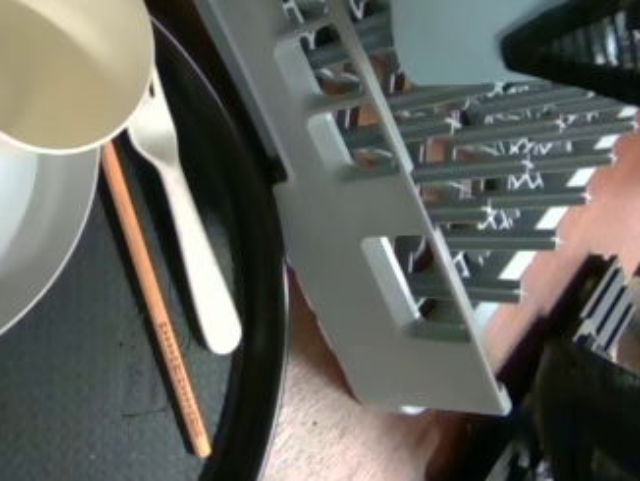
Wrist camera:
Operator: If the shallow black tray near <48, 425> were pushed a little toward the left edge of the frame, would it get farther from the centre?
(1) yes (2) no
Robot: 1
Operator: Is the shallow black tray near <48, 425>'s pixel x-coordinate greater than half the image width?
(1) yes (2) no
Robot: 2
